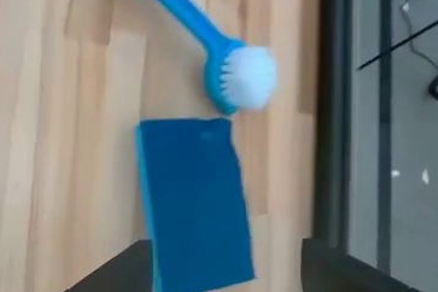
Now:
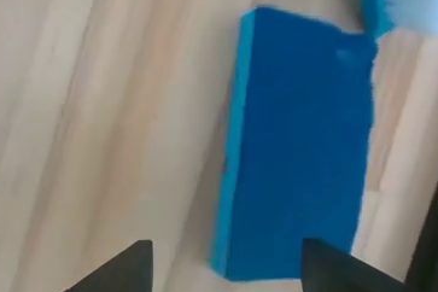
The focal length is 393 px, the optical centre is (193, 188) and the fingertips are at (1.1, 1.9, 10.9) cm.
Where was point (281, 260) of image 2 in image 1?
[205, 276]
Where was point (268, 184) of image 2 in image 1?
[178, 230]
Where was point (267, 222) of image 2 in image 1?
[184, 255]
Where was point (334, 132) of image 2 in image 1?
[214, 184]
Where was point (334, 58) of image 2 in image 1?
[201, 139]
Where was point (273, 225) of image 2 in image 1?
[189, 255]
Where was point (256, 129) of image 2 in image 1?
[160, 198]
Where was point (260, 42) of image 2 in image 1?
[149, 145]
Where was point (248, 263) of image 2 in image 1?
[178, 285]
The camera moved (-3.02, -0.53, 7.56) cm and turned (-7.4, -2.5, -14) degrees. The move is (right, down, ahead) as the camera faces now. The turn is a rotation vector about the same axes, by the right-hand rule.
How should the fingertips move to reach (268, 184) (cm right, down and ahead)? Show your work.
Match in image 1: (178, 230)
Lens distortion: small
Corrected for the turn = (178, 230) rotated by (7.4, 2.5, 14) degrees = (192, 177)
Disparity in x = 192 - 268 = -76 px
Pixels from centre = 192 - 193 = -1 px
Depth = (focal length * move right - pixels from centre * move ahead) / disparity = (393 * (-3.02) - (-1) * 7.56) / (-76) = (-1186.86 - (-7.56)) / (-76) = -1179.3 / (-76) = 15.5 cm
Right of the camera = (x - centre x) * depth / focal length = (268 - 193) * 15.5 / 393 = 3.0 cm
Down from the camera = (y - centre y) * depth / focal length = (184 - 188) * 15.5 / 393 = -0.2 cm
Offset = (right, down, depth) - fingertips = (3.0, -0.2, 15.5) - (1.1, 1.9, 10.9) = (1.9, -2.1, 4.6) cm
Would the fingertips close on that exact spot? no
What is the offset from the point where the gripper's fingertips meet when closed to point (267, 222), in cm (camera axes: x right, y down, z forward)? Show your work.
Match in image 1: (184, 255)
Lens distortion: small
Corrected for the turn = (184, 255) rotated by (7.4, 2.5, 14) degrees = (191, 202)
Disparity in x = 191 - 267 = -76 px
Pixels from centre = 191 - 193 = -2 px
Depth = (focal length * move right - pixels from centre * move ahead) / disparity = (393 * (-3.02) - (-2) * 7.56) / (-76) = (-1186.86 - (-15.12)) / (-76) = -1171.74 / (-76) = 15.4 cm
Right of the camera = (x - centre x) * depth / focal length = (267 - 193) * 15.4 / 393 = 2.9 cm
Down from the camera = (y - centre y) * depth / focal length = (222 - 188) * 15.4 / 393 = 1.3 cm
Offset = (right, down, depth) - fingertips = (2.9, 1.3, 15.4) - (1.1, 1.9, 10.9) = (1.8, -0.6, 4.5) cm
Would the fingertips close on that exact spot? no
